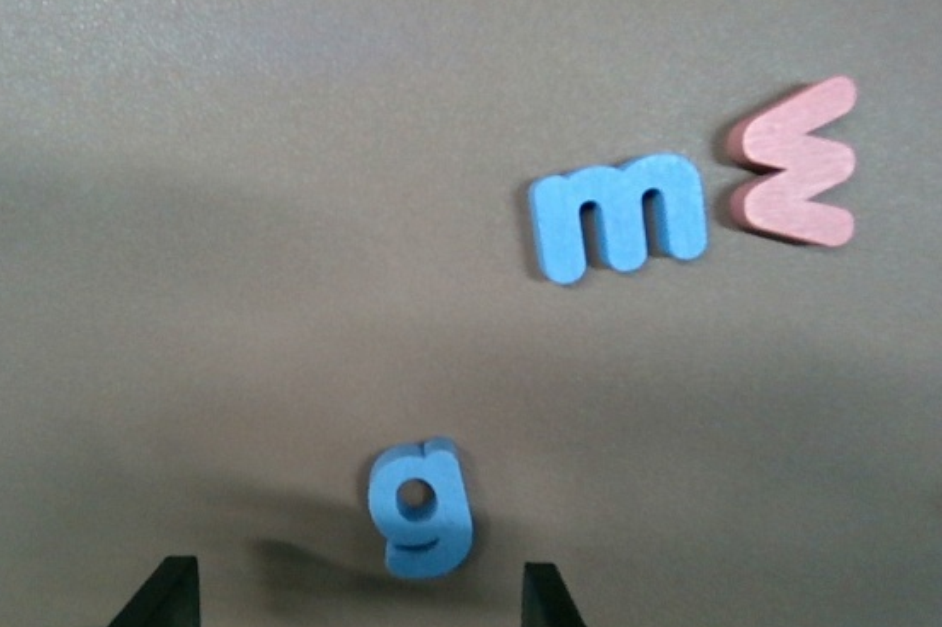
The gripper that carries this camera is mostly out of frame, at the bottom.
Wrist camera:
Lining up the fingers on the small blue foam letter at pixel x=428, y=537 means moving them 1.7 centimeters right and 1.8 centimeters up.
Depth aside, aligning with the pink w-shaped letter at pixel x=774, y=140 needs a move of 9.0 centimeters right and 10.9 centimeters up.
